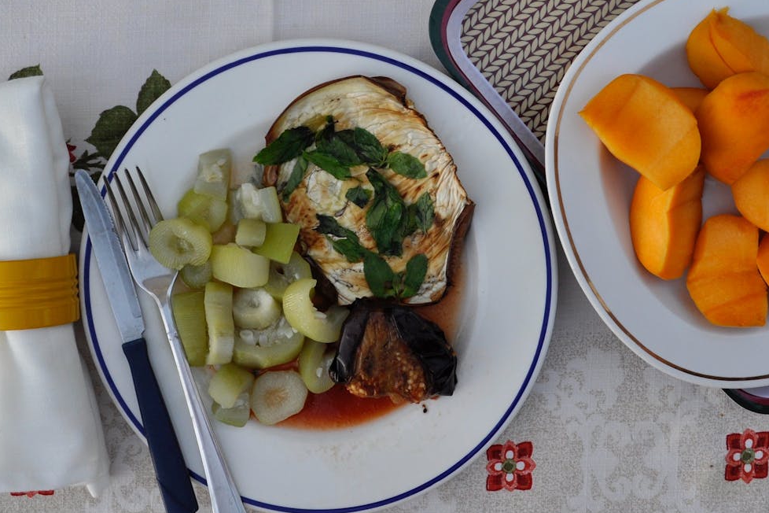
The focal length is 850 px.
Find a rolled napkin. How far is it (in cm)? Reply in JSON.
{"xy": [15, 223], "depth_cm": 45.2}
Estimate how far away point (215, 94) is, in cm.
45.6
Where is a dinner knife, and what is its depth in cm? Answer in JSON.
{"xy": [138, 354], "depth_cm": 45.0}
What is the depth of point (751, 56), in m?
0.432
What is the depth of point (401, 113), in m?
0.442
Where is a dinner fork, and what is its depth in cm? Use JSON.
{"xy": [163, 299], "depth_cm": 45.3}
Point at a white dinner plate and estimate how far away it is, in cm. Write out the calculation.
Position in the image: (482, 311)
Endpoints: (243, 50), (447, 477)
Span in pixels = √((447 − 243)² + (477 − 50)²) = 473 px
True span ≈ 25.4 cm
Distance = focal length × true span / span in pixels = 850 × 25.4 / 473 = 45.6 cm
